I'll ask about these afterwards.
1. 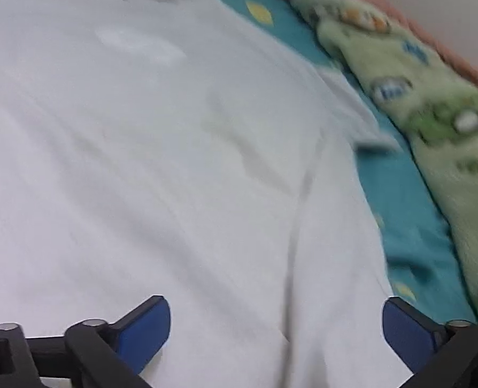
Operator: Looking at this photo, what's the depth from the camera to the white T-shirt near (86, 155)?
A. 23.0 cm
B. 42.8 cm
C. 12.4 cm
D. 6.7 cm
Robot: A
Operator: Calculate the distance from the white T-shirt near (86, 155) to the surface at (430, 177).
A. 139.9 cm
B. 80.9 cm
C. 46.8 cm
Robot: C
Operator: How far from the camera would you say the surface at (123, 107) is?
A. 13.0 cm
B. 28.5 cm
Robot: B
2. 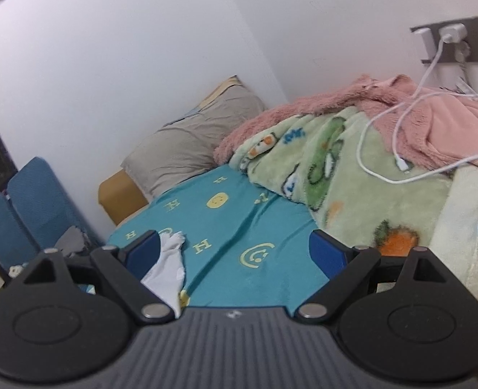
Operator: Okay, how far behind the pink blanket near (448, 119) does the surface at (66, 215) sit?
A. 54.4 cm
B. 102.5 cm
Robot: B
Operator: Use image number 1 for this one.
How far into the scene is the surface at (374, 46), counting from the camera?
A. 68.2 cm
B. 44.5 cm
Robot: A
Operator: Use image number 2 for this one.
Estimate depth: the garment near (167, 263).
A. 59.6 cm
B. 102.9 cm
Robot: A
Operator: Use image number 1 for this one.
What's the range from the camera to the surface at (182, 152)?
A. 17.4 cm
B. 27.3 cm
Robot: B
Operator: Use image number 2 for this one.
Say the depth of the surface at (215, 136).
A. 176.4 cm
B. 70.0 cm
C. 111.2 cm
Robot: C
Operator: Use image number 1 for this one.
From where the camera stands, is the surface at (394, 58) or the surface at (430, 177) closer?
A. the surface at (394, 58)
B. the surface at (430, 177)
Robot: B
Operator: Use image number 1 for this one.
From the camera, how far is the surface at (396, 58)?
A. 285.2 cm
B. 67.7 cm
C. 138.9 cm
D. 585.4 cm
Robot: B
